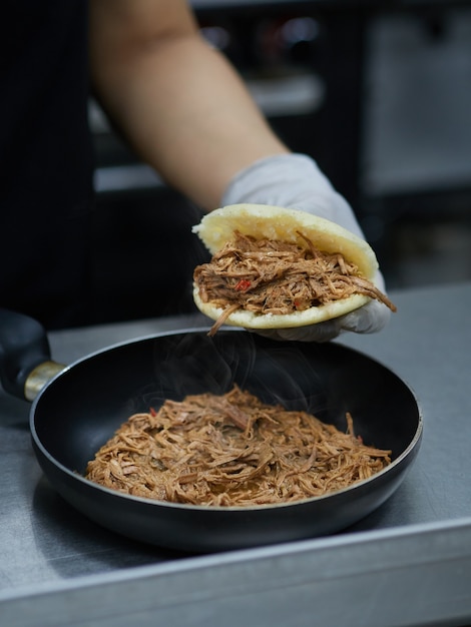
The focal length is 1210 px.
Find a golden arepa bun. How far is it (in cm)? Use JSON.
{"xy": [285, 231], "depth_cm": 75.3}
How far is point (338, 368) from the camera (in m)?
0.821
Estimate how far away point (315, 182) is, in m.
0.890
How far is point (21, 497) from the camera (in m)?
0.731
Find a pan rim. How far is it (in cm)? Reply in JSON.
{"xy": [212, 507], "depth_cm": 63.7}
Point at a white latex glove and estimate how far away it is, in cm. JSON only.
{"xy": [316, 201], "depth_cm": 85.1}
